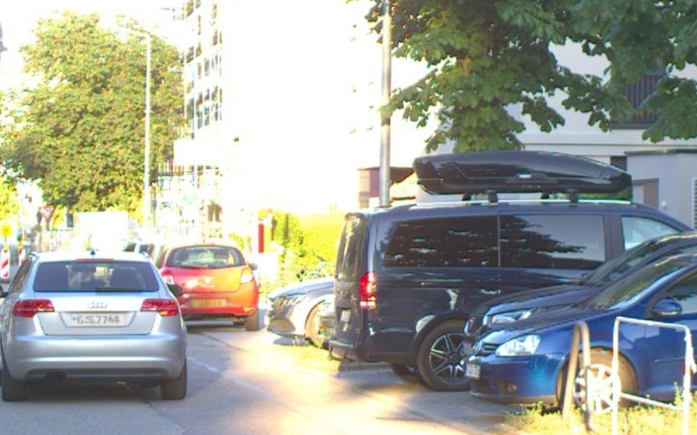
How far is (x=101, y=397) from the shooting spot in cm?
2760

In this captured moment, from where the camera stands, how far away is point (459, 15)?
118 feet

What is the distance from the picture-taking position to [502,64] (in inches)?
1392

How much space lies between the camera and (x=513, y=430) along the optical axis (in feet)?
79.5

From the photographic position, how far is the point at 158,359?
26.8m

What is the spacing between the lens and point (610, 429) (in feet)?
75.7

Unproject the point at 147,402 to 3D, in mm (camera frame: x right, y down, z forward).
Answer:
(-1819, 1668, 26716)

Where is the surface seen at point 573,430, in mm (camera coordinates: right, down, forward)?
(1762, 1657, 23116)

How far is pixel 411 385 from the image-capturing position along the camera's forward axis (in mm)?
30597

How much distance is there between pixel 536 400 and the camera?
24.9 metres

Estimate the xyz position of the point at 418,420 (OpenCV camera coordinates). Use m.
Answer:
(0.60, 1.73, 25.28)

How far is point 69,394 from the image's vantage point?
27961 millimetres

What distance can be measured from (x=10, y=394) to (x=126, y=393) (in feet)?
3.67
